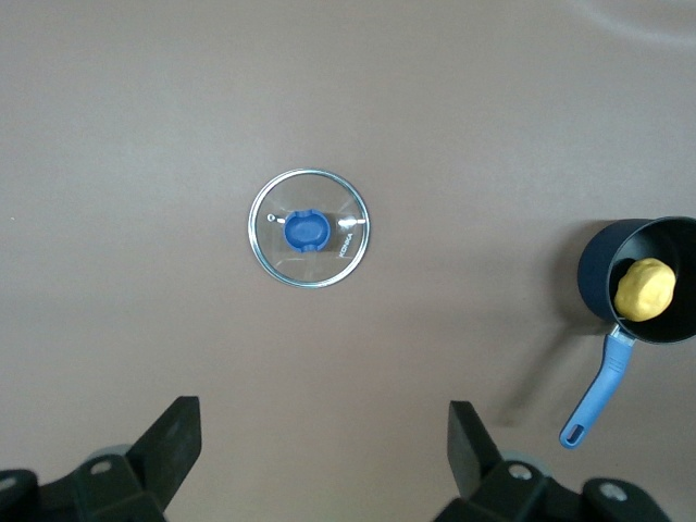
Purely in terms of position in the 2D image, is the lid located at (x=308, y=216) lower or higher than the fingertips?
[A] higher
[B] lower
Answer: [A] higher
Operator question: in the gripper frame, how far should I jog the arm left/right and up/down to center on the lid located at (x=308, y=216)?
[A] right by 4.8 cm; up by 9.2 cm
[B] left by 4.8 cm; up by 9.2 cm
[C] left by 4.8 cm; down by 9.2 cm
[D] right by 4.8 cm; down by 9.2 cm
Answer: [B] left by 4.8 cm; up by 9.2 cm
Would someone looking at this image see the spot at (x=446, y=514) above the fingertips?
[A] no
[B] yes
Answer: [A] no
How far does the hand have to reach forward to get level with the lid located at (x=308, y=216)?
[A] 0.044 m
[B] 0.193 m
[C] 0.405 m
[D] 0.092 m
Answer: [C] 0.405 m
